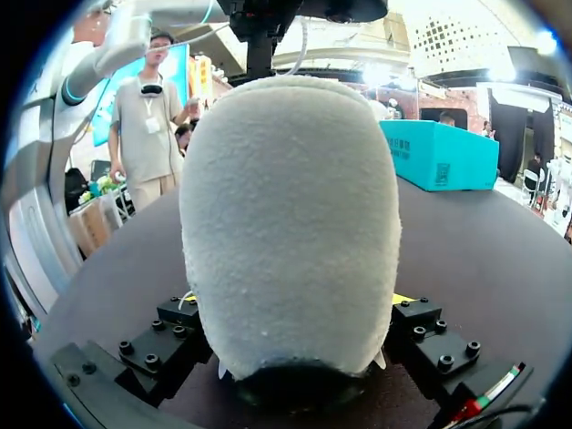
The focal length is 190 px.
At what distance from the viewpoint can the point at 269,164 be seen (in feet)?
0.142

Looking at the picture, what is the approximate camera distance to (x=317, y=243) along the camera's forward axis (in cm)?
4.4

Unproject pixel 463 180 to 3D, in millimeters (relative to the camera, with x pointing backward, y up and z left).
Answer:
(-281, 79, -385)

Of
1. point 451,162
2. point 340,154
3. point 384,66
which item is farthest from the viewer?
point 384,66

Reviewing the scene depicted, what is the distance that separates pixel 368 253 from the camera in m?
0.045

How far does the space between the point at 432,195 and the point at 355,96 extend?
0.347 meters

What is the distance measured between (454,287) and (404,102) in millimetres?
6166

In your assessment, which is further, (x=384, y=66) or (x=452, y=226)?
(x=384, y=66)

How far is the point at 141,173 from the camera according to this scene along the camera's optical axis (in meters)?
0.800

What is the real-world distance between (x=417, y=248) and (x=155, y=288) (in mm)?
269

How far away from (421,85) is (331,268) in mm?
6495

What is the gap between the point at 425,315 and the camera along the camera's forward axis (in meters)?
0.056

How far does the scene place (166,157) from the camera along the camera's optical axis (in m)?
0.943

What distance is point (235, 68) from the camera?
4883 millimetres

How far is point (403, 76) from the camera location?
3.759 m

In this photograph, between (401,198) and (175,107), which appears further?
(175,107)

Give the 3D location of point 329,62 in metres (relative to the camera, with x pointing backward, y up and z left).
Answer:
(-4.365, 4.647, -1.198)

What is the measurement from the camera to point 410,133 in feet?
1.061

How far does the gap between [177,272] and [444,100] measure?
6.525 meters

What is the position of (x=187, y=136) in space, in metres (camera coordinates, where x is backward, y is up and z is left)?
(-1.604, 0.773, 0.985)

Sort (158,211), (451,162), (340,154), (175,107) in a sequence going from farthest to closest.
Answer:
(175,107), (158,211), (451,162), (340,154)

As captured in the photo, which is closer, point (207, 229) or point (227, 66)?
point (207, 229)

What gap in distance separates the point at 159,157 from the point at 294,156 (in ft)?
3.792
